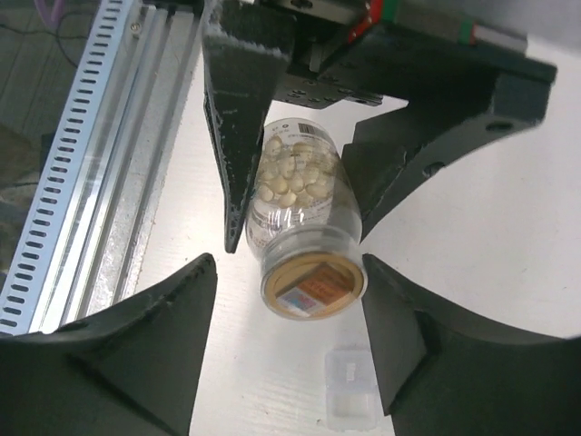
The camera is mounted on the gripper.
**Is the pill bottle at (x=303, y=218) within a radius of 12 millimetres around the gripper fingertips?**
No

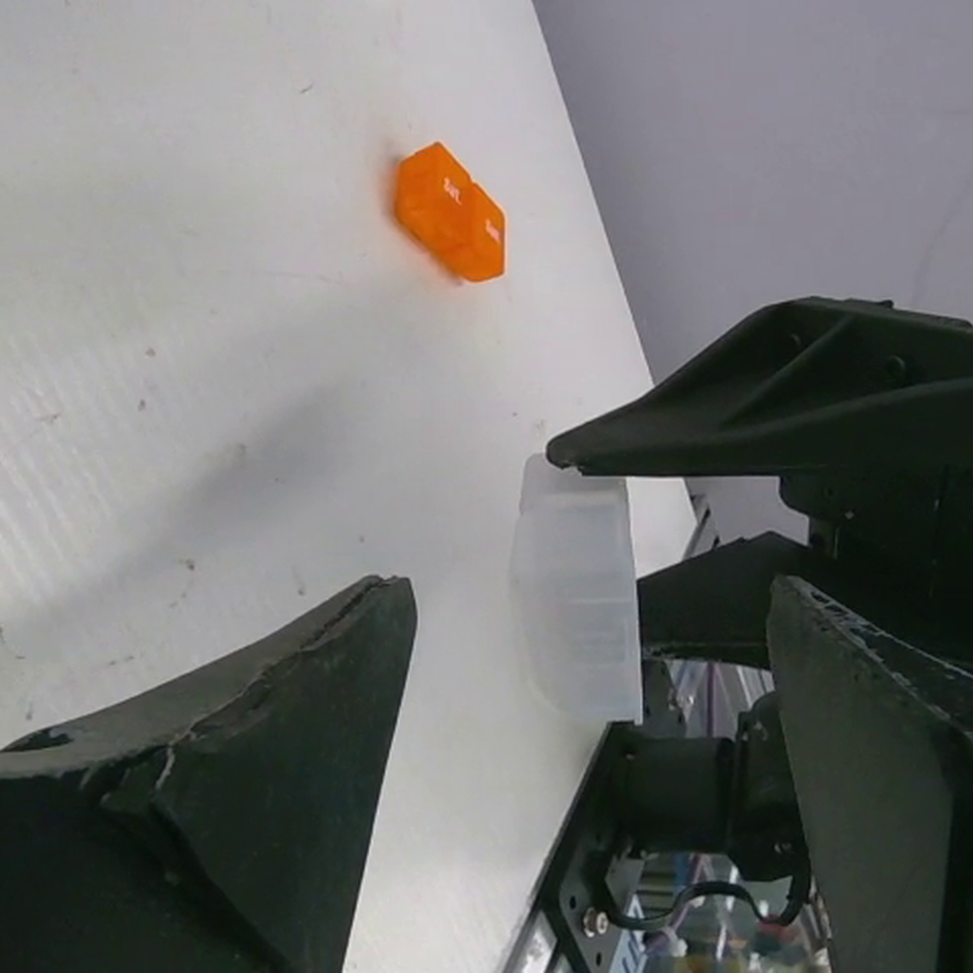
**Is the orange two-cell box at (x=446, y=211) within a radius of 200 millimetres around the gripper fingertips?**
No

